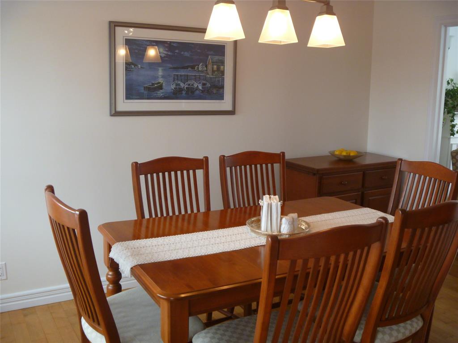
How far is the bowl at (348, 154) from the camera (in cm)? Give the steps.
Opposite edges: (329, 152), (361, 156)
True size ≈ 26.3 cm
Size in the image = √((361 - 329)² + (156 - 152)²) = 32 px
Focal length ≈ 460 px
Depth = focal length × true size / size in the image = 460 × 26.3 / 32 = 378.1 cm
